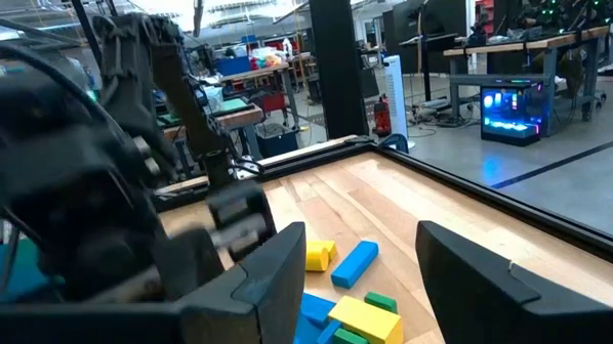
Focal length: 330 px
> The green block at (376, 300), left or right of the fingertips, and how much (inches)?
right by 1.4
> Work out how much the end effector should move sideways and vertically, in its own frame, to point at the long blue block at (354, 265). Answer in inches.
right by 0.8; down by 6.7
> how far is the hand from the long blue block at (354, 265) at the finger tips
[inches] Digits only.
11.5
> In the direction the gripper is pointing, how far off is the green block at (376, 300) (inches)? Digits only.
6.2
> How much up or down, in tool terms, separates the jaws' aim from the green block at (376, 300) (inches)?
down by 6.1
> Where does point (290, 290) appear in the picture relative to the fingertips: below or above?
below
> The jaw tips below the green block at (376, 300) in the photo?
no
